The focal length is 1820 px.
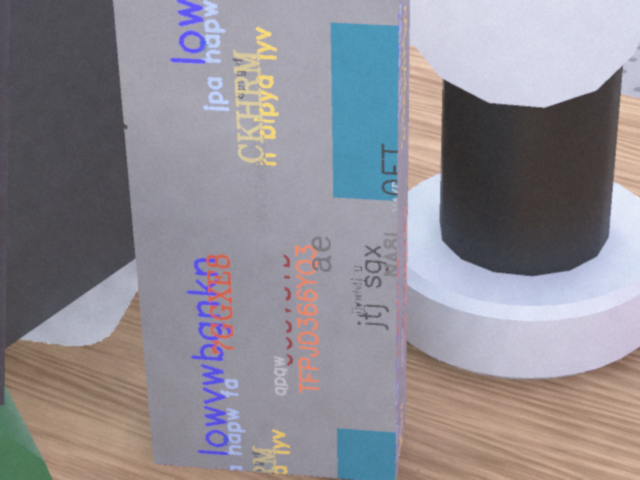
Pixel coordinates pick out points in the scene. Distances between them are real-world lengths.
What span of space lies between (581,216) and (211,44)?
0.193 metres

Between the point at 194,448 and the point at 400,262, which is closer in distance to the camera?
the point at 400,262

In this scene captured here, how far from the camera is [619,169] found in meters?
0.839

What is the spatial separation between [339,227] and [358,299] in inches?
1.15

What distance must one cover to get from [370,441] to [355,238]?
86 millimetres

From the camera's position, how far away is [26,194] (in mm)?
711

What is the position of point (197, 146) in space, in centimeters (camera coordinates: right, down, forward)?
(-4.0, -3.0, 59.1)

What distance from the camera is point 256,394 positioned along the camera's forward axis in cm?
64.4

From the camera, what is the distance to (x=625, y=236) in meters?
0.728

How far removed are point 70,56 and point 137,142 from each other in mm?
125

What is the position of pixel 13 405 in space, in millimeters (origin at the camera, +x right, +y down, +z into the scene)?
(-86, 46, 511)

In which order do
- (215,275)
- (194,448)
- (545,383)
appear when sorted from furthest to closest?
(545,383)
(194,448)
(215,275)

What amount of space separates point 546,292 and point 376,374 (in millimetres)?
97

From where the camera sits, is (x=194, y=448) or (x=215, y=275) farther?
(x=194, y=448)

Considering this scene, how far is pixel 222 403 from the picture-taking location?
0.648 m

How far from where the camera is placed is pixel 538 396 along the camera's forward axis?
2.294 feet

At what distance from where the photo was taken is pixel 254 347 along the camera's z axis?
63.3 centimetres

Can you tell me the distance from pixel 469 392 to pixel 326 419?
7.9 centimetres

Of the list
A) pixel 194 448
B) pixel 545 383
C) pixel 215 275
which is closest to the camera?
pixel 215 275

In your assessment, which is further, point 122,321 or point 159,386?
point 122,321

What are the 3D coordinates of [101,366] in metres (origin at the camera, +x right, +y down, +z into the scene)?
(-0.086, 0.050, 0.720)

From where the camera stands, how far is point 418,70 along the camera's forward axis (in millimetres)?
924

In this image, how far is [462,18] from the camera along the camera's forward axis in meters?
0.636
